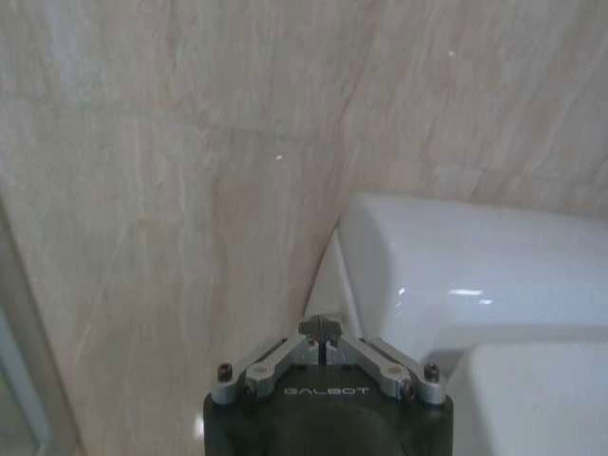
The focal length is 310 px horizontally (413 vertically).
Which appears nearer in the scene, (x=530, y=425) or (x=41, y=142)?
(x=530, y=425)

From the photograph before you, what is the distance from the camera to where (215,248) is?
15.70 inches

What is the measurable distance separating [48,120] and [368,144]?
339 millimetres

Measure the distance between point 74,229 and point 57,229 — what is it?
1.8 centimetres

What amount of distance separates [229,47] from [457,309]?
278 millimetres

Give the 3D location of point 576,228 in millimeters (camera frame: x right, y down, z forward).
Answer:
(332, -4, 380)

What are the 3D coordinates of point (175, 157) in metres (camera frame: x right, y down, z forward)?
(-0.148, -0.063, 0.343)

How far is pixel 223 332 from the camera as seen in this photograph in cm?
45.6

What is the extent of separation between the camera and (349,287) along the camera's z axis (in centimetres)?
32.1

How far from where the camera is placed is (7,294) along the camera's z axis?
0.369m

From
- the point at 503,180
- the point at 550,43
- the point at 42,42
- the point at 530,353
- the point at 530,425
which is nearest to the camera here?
the point at 530,425

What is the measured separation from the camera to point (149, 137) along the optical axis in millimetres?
330

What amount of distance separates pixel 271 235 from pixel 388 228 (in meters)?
0.166

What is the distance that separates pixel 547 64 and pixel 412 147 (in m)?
0.173

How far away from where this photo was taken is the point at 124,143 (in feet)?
1.078

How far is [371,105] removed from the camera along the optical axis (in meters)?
0.356

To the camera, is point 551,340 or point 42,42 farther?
point 42,42

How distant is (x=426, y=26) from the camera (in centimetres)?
32.7

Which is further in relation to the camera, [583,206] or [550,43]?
[583,206]

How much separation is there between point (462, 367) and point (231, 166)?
27.5cm

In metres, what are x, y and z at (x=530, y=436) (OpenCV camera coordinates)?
(0.132, 0.091, 0.182)

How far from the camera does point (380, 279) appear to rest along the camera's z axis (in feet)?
0.902

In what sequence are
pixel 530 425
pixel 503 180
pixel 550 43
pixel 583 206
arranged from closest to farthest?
pixel 530 425 < pixel 550 43 < pixel 503 180 < pixel 583 206
